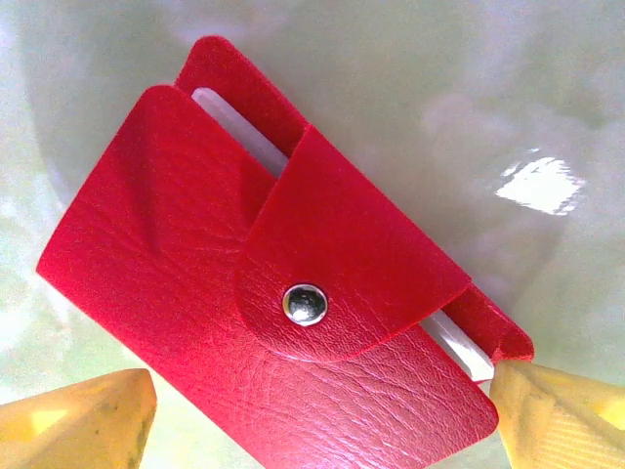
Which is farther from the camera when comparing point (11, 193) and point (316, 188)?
point (11, 193)

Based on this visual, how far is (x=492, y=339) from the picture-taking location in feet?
0.30

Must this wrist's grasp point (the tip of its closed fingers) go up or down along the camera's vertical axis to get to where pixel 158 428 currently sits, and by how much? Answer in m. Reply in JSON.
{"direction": "down", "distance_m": 0.032}

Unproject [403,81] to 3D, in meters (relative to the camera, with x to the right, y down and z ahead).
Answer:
(0.020, -0.034, 0.084)

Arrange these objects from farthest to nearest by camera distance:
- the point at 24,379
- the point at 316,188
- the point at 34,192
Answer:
the point at 24,379 → the point at 34,192 → the point at 316,188

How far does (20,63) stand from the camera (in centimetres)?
9.7

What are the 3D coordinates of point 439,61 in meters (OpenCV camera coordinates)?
(0.027, -0.038, 0.081)

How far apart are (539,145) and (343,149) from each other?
0.143 ft

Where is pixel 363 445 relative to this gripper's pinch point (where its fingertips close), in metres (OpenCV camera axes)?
(0.010, 0.015, 0.001)

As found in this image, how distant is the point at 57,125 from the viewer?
3.98 inches

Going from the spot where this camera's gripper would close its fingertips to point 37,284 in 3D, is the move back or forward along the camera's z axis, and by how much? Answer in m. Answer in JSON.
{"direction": "forward", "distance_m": 0.028}

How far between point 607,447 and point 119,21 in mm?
128

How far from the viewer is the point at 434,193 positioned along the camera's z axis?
91mm

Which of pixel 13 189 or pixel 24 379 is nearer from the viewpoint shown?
pixel 13 189

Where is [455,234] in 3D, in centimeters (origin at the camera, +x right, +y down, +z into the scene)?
(3.4, 0.0, 9.3)

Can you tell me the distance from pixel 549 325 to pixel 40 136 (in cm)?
14.5

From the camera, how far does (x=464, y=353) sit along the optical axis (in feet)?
0.29

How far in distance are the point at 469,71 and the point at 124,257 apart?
0.09m

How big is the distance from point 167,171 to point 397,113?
52 millimetres

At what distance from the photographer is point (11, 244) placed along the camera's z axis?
0.12 meters

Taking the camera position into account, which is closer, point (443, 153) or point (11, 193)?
point (443, 153)

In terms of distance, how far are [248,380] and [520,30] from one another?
9.8cm

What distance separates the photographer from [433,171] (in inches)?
3.51

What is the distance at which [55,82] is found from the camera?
0.10 metres

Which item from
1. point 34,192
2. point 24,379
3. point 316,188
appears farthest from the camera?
point 24,379

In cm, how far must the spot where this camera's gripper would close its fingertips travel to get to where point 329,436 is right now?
1.4

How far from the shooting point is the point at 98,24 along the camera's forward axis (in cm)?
9.1
